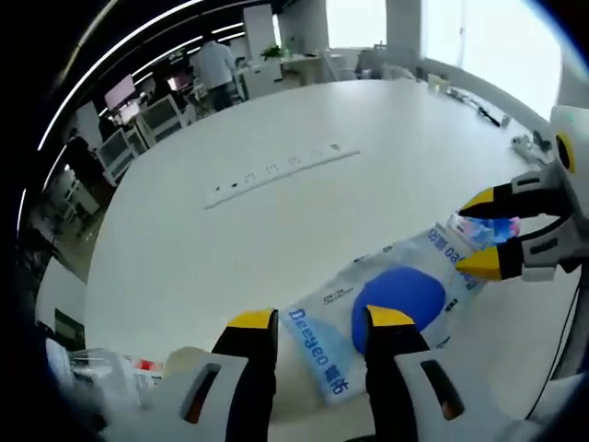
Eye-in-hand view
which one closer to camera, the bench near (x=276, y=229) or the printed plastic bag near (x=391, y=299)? the printed plastic bag
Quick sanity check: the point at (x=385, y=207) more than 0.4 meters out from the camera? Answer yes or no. no
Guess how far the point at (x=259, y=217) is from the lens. 26.7 centimeters
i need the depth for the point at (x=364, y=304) 17.1 centimeters
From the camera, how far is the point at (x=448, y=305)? 15.9 centimeters
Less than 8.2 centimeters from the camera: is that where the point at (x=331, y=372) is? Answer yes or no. no
